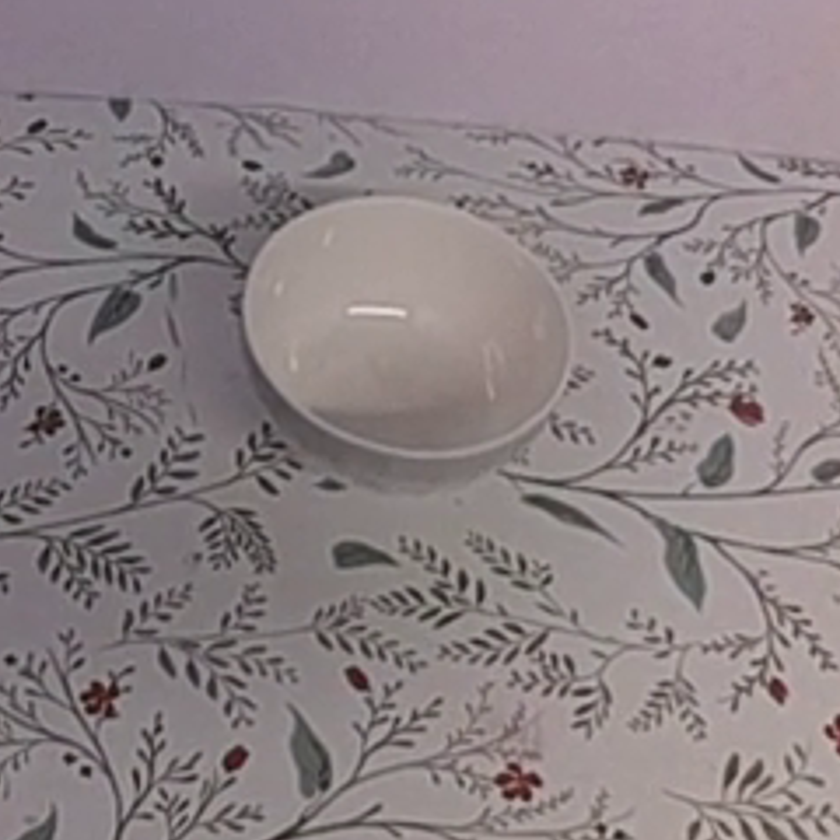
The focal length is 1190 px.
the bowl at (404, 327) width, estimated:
11.4 cm.
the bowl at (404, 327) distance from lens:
45.5 cm.
